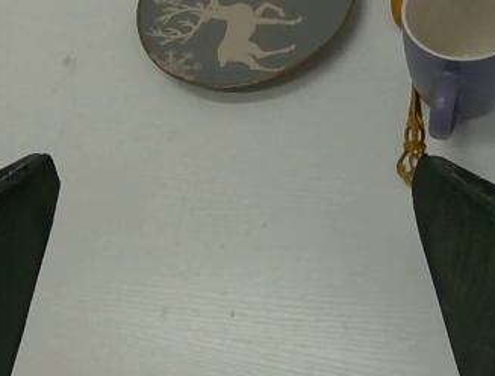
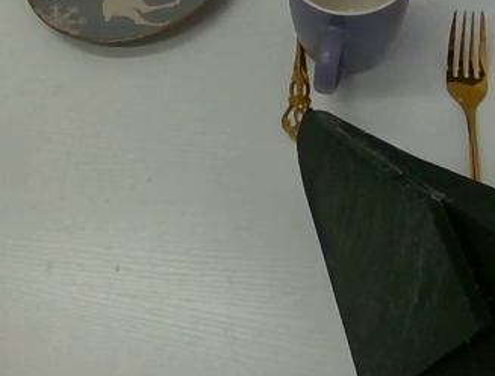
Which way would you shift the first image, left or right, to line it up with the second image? left
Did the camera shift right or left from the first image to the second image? right
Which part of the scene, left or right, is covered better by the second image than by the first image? right
